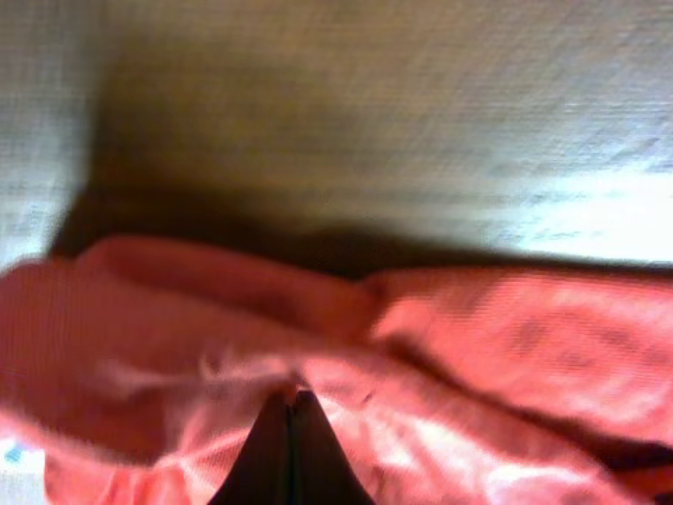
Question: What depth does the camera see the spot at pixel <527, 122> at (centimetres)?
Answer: 8.8

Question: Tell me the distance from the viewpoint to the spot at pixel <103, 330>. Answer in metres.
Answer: 0.087

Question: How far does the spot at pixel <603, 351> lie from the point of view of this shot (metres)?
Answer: 0.110

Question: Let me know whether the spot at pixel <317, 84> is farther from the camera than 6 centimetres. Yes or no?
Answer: yes

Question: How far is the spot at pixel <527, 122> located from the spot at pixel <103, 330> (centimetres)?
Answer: 9.1

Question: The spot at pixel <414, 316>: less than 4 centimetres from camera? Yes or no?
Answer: no

